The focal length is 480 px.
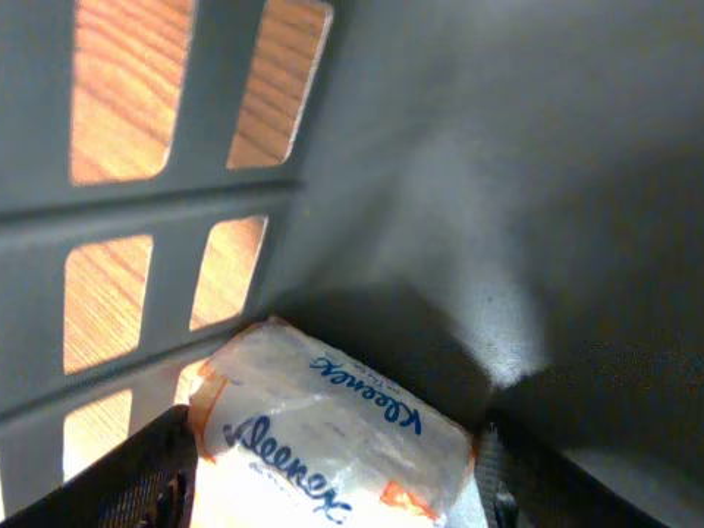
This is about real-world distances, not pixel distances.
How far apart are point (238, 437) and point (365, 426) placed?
0.02m

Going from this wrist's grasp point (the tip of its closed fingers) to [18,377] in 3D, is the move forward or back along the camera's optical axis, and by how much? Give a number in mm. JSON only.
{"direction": "back", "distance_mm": 24}

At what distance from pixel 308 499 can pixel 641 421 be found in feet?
0.20

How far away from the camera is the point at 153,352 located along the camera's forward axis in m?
0.09

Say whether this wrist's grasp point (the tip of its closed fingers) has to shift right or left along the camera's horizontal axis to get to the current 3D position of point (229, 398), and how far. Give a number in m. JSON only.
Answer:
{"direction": "left", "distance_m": 0.019}

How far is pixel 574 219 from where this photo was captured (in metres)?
0.08

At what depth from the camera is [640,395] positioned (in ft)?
0.27

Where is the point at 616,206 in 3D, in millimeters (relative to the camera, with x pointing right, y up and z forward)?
(43, 9, 78)

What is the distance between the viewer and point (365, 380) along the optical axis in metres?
0.09

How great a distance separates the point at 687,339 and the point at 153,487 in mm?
89

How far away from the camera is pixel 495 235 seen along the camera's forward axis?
89 mm

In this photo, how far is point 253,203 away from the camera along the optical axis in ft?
0.30

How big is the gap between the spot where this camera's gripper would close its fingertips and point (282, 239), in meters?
0.05

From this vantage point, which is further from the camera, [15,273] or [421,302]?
[421,302]

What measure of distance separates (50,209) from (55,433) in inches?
1.76

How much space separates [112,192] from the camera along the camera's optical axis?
6.7 cm

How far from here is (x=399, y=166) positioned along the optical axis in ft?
0.31

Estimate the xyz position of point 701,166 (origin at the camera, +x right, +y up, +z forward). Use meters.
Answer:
(0.052, 0.014, 0.071)

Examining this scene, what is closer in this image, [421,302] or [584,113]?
[584,113]

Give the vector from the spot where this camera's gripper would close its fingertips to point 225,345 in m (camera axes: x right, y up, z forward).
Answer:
(-0.024, 0.016, 0.010)

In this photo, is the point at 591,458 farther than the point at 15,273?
Yes

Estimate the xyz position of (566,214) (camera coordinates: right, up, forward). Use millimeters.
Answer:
(37, 8, 82)

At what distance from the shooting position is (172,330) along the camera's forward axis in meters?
0.09

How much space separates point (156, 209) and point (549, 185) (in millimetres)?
65

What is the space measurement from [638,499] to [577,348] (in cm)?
3.0
